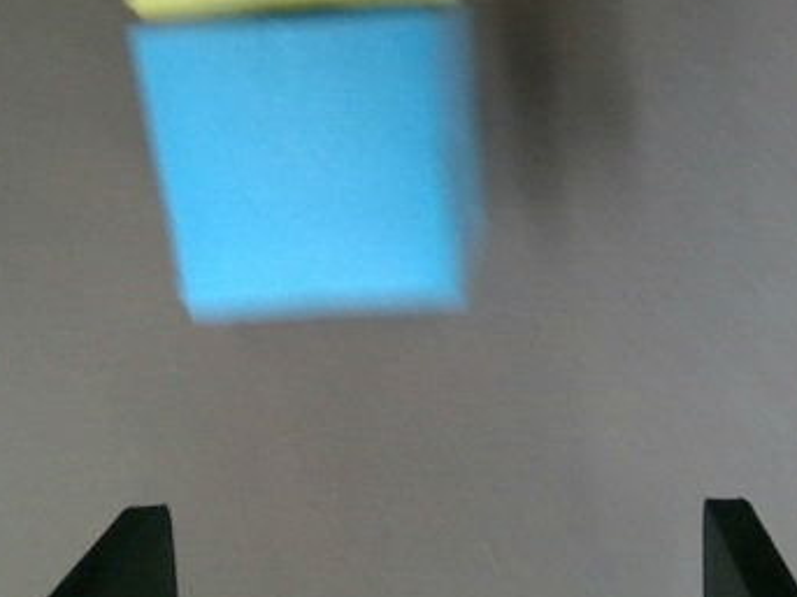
* **claw tip to the blue block distance:** 7 cm.
